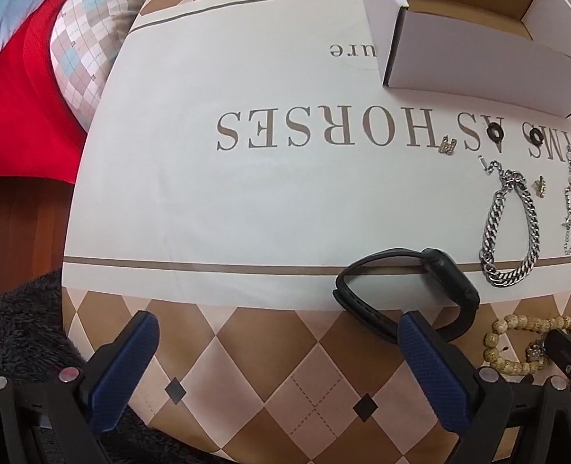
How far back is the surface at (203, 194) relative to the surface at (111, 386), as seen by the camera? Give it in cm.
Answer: That's about 11.1 cm.
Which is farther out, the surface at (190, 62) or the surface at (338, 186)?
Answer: The surface at (190, 62) lies farther out.
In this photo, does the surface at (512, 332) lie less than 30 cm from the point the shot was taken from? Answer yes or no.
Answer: yes
